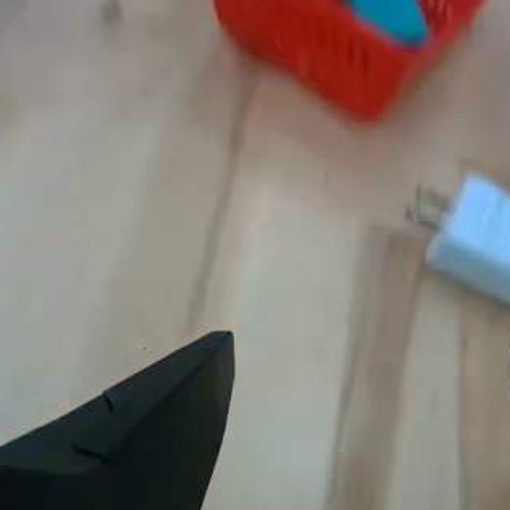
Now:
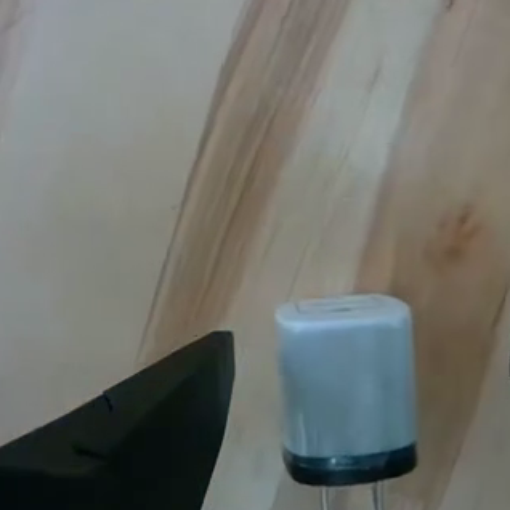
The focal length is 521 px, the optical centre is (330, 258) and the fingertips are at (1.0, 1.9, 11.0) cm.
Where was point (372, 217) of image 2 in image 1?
[460, 498]
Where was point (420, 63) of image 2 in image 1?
[460, 387]
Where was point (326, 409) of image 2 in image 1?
out of view
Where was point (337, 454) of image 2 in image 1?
out of view
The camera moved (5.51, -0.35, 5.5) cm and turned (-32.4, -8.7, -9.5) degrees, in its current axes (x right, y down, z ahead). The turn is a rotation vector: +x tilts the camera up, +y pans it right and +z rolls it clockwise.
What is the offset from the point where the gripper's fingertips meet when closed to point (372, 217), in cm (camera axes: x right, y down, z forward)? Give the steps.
In image 1: (460, 498)
Lens distortion: small
With the camera's turn undone = (460, 498) rotated by (32.4, 8.7, 9.5) degrees = (516, 215)
Shift in x = 516 - 372 = 144 px
Pixels from centre = 516 - 330 = 186 px
Depth = (focal length * move right - pixels from centre * move ahead) / shift = (521 * 5.51 - 186 * 5.5) / 144 = (2870.71 - 1023) / 144 = 1847.71 / 144 = 12.8 cm
Right of the camera = (x - centre x) * depth / focal length = (372 - 330) * 12.8 / 521 = 1.0 cm
Down from the camera = (y - centre y) * depth / focal length = (217 - 258) * 12.8 / 521 = -1.0 cm
Offset = (right, down, depth) - fingertips = (1.0, -1.0, 12.8) - (1.0, 1.9, 11.0) = (0.0, -2.9, 1.8) cm
Would the fingertips close on that exact spot? no
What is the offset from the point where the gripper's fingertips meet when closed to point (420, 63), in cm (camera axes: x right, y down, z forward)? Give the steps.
In image 1: (460, 387)
Lens distortion: small
With the camera's turn undone = (460, 387) rotated by (32.4, 8.7, 9.5) degrees = (553, 112)
Shift in x = 553 - 420 = 133 px
Pixels from centre = 553 - 330 = 223 px
Depth = (focal length * move right - pixels from centre * move ahead) / shift = (521 * 5.51 - 223 * 5.5) / 133 = (2870.71 - 1226.5) / 133 = 1644.21 / 133 = 12.4 cm
Right of the camera = (x - centre x) * depth / focal length = (420 - 330) * 12.4 / 521 = 2.1 cm
Down from the camera = (y - centre y) * depth / focal length = (63 - 258) * 12.4 / 521 = -4.6 cm
Offset = (right, down, depth) - fingertips = (2.1, -4.6, 12.4) - (1.0, 1.9, 11.0) = (1.1, -6.5, 1.4) cm
Would the fingertips close on that exact spot? no
